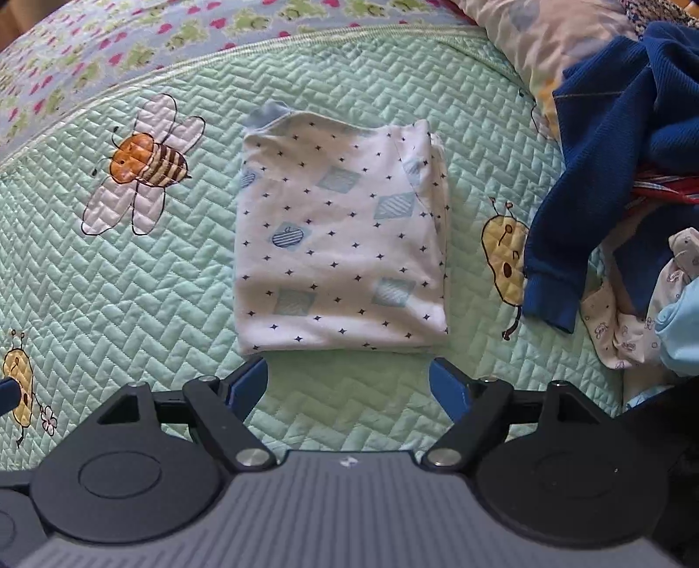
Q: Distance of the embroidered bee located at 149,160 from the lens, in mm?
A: Depth: 290 millimeters.
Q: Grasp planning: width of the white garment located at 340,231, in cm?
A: Looks like 17.3 centimeters.
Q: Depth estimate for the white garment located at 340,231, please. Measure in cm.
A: 26.1 centimeters.
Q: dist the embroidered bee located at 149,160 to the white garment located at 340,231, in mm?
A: approx 234 millimeters
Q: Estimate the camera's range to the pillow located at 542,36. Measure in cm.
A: That's 26.0 centimeters.
